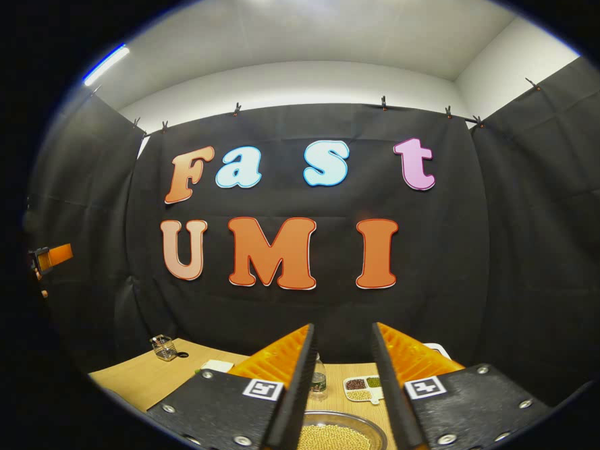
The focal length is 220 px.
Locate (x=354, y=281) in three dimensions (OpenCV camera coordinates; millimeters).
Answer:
(190, 230, 725)

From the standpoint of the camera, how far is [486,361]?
450 millimetres

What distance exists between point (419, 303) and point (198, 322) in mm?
922

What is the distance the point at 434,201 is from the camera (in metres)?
0.71

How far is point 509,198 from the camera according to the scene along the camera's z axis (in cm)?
54.9

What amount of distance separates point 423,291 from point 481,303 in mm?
304

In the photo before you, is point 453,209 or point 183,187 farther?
point 183,187

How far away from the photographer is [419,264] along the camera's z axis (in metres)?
0.69

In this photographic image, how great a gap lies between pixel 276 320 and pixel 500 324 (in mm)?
905

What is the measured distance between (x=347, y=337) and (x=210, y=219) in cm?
74.0

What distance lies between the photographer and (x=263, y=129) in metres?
0.85

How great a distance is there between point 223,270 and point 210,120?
82.9 cm

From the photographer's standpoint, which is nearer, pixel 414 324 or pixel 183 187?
pixel 414 324

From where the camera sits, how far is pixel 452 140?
2.419 feet

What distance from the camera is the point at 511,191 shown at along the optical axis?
1.771 ft

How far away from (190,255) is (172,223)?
184mm

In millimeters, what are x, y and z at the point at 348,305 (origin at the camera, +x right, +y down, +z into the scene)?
(168, 336, 720)

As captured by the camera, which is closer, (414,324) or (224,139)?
(414,324)

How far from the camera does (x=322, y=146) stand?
31.02 inches

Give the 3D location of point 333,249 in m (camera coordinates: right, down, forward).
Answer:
(0.117, 0.099, 0.744)

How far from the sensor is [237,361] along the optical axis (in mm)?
638
